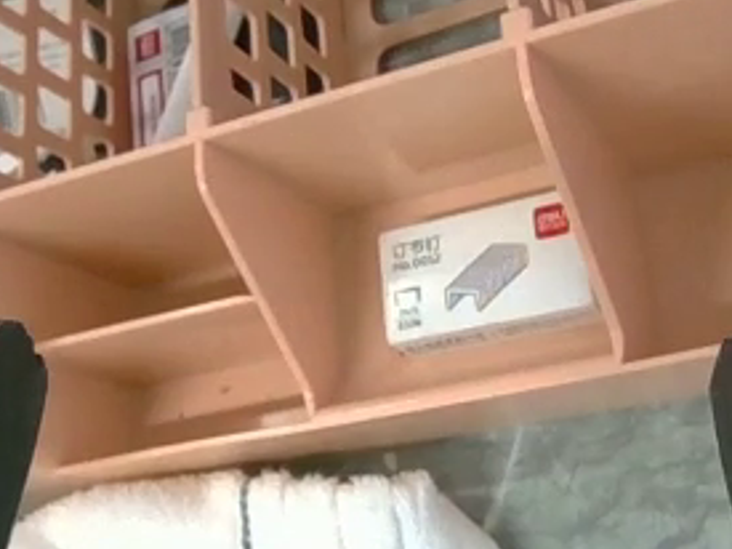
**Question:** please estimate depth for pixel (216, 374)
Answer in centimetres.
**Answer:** 34.4

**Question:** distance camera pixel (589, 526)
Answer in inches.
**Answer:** 11.6

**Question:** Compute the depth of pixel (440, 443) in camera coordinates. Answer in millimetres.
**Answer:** 320

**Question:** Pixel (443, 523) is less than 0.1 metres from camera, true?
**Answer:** no

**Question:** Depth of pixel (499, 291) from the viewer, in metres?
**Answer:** 0.276

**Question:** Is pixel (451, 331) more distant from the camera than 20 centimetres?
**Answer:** yes

